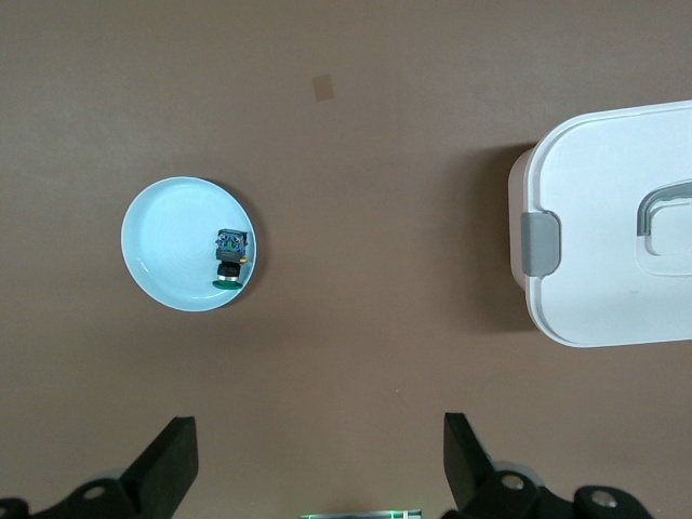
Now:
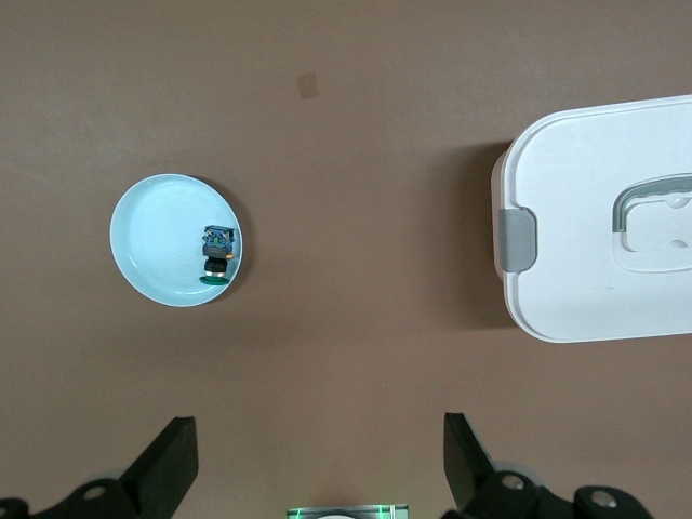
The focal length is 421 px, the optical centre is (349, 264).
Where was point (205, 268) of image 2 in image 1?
[218, 272]
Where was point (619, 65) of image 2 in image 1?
[637, 67]
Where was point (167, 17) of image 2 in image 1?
[180, 18]
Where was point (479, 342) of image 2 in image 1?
[494, 346]
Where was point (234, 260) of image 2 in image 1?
[247, 264]
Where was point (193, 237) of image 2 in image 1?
[205, 241]
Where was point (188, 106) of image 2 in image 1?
[202, 108]
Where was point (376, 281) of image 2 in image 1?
[391, 285]
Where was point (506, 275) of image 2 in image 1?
[529, 279]
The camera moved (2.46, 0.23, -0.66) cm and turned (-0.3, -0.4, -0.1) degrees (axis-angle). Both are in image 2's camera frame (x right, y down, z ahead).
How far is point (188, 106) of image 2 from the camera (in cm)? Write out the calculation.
Match in image 1: (202, 108)
Lens distortion: small
With the camera's turn undone = (202, 108) rotated by (0.3, 0.4, 0.1) degrees = (205, 106)
Parallax in x = 205 - 188 = 17 px
Pixels from centre = 205 - 349 = -144 px
Depth = (focal length * move right - pixels from centre * move ahead) / parallax = (421 * 2.46 - (-144) * (-0.66)) / 17 = (1035.66 - 95.04) / 17 = 940.62 / 17 = 55.3 cm
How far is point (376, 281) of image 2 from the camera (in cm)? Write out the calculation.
Match in image 1: (391, 285)
Lens distortion: small
With the camera's turn undone = (391, 285) rotated by (0.3, 0.4, 0.1) degrees = (394, 283)
Parallax in x = 394 - 376 = 18 px
Pixels from centre = 394 - 349 = 45 px
Depth = (focal length * move right - pixels from centre * move ahead) / parallax = (421 * 2.46 - 45 * (-0.66)) / 18 = (1035.66 - (-29.7)) / 18 = 1065.36 / 18 = 59.2 cm
